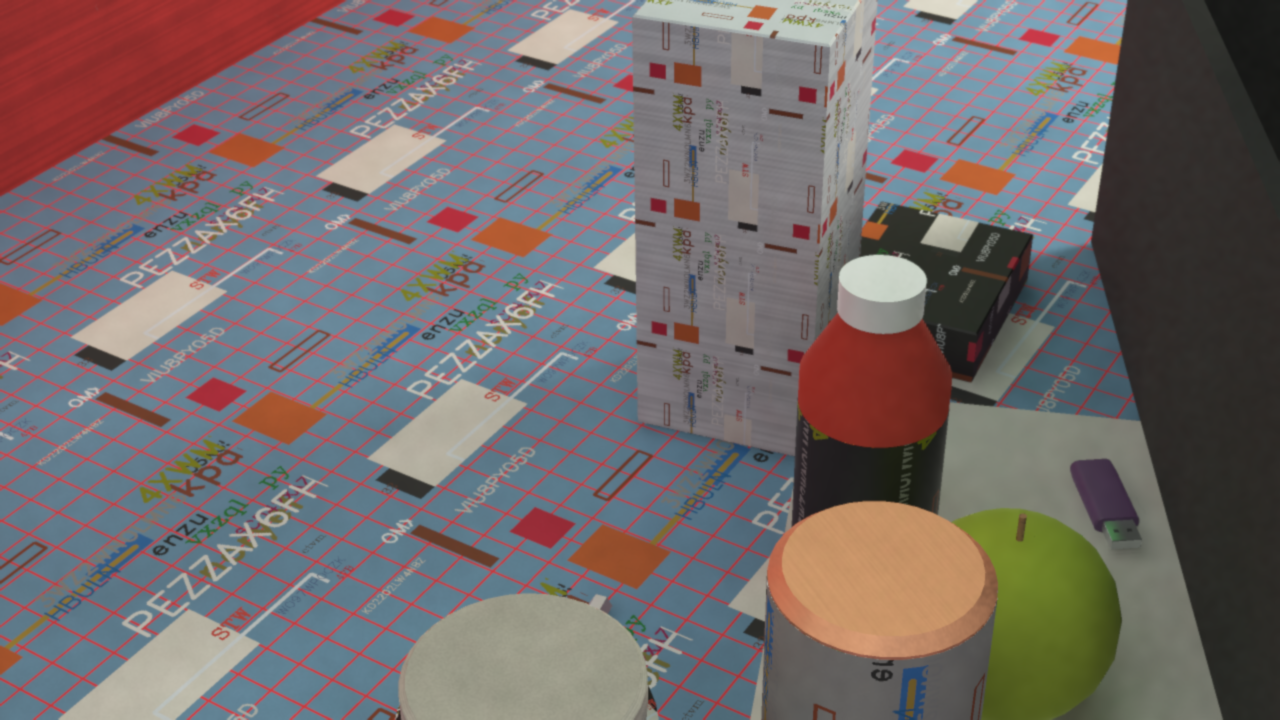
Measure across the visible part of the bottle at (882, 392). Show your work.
True size ≈ 5.3 cm
Edge pixels: (798, 389), (950, 396)
Size in pixels = sqrt((950 - 798)^2 + (396 - 389)^2) = 152 px
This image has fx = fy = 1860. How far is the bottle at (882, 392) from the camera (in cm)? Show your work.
Depth = focal length * true size / size in pixels = 1860 * 5.3 / 152 = 64.9 cm
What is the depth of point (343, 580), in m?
0.713
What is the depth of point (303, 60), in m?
1.081
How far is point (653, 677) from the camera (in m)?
0.669
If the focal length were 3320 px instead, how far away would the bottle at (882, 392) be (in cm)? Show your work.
Depth = focal length * true size / size in pixels = 3320 * 5.3 / 152 = 115.8 cm
